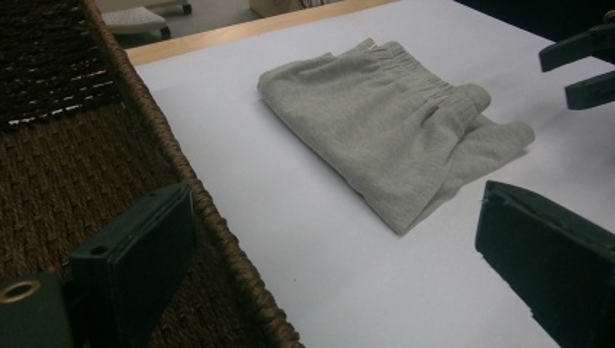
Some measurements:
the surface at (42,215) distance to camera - 0.242 meters
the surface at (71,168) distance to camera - 0.275 meters
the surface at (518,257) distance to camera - 0.076 meters
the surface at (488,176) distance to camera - 0.297 meters
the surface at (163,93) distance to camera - 0.366 meters
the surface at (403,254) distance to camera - 0.238 meters
